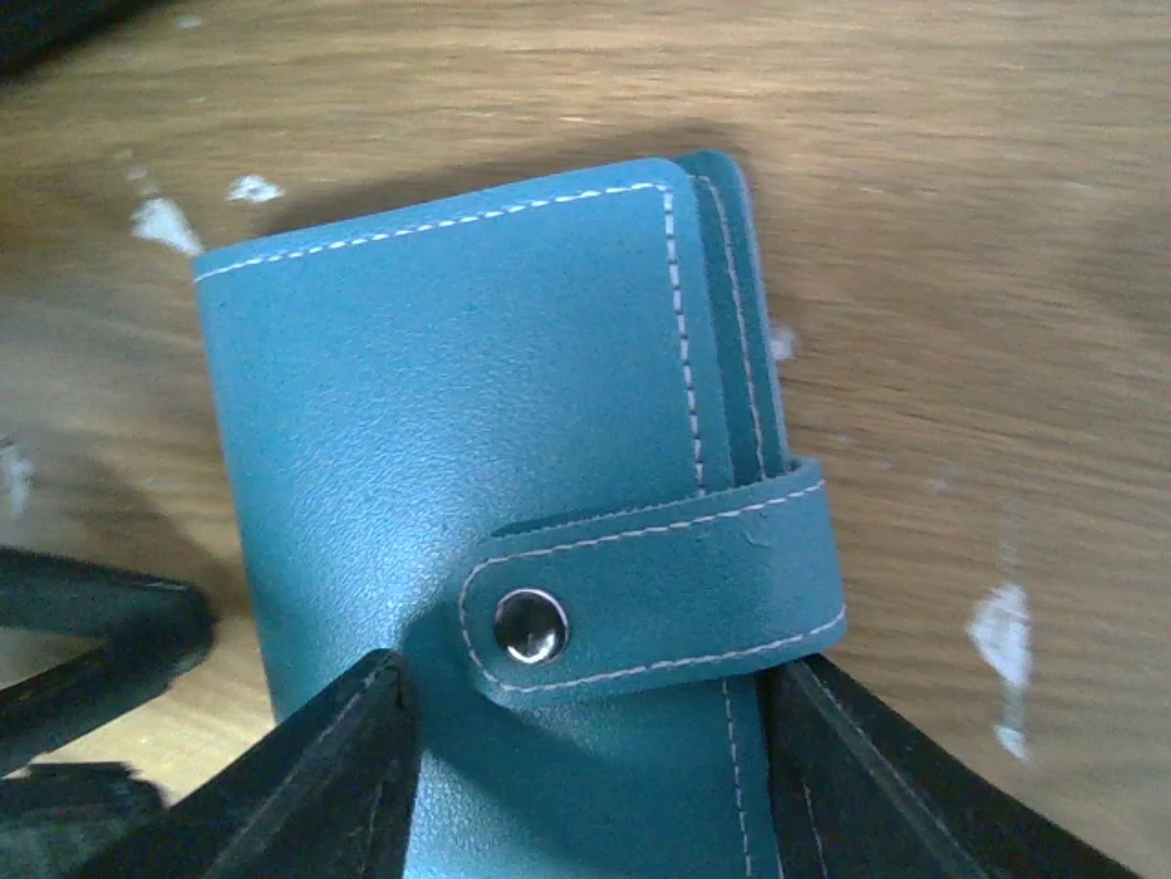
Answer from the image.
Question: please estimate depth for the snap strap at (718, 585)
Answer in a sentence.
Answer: From the lens, the snap strap at (718, 585) is about 82 mm away.

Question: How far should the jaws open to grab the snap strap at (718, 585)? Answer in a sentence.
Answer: A grasp on the snap strap at (718, 585) requires a jaw opening of about 21 mm.

